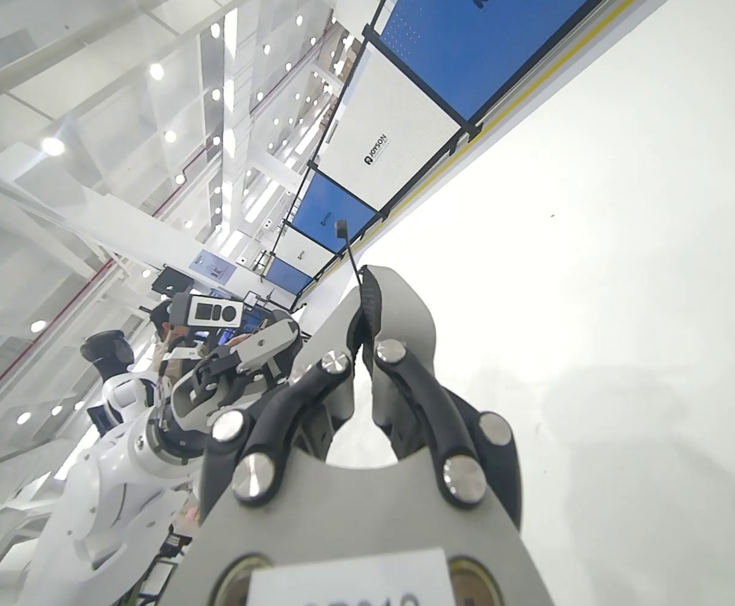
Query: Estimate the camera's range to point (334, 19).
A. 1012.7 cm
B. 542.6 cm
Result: B
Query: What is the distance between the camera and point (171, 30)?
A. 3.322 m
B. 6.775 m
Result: A
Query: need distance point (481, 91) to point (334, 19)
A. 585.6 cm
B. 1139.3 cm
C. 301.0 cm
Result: A
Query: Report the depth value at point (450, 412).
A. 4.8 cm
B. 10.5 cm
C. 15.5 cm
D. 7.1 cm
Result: D
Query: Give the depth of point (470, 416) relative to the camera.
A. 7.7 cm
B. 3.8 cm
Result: A
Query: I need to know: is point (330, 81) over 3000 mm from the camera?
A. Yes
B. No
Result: A
